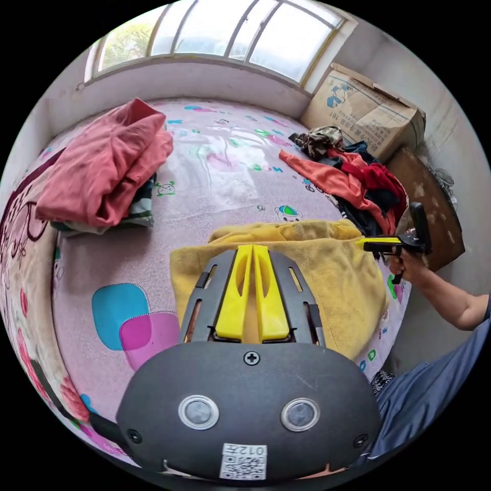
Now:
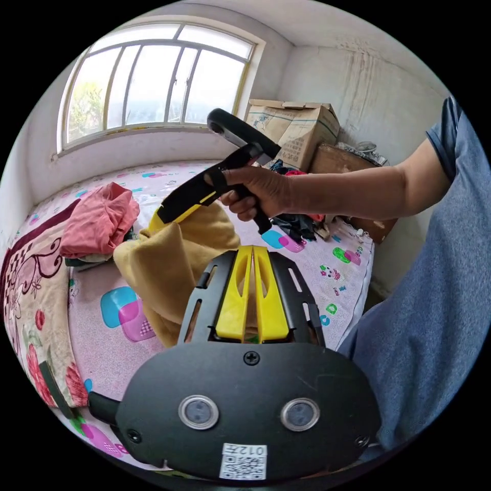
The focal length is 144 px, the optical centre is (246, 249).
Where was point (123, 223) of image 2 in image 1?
[137, 168]
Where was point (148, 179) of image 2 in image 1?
[191, 112]
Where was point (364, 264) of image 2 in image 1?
[403, 304]
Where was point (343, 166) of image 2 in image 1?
[420, 183]
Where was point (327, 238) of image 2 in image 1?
[386, 259]
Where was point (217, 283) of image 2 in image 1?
moved
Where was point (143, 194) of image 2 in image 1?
[183, 127]
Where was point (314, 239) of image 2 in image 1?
[377, 258]
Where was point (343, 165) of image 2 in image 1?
[420, 183]
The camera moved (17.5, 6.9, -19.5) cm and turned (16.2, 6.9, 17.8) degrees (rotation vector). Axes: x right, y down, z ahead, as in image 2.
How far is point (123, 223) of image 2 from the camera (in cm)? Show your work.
Same point in image 1: (137, 168)
Lens distortion: too large to triangulate
Depth ≈ 38.9 cm
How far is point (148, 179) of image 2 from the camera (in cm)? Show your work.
Same point in image 1: (191, 112)
Lens distortion: too large to triangulate
Depth ≈ 96.5 cm
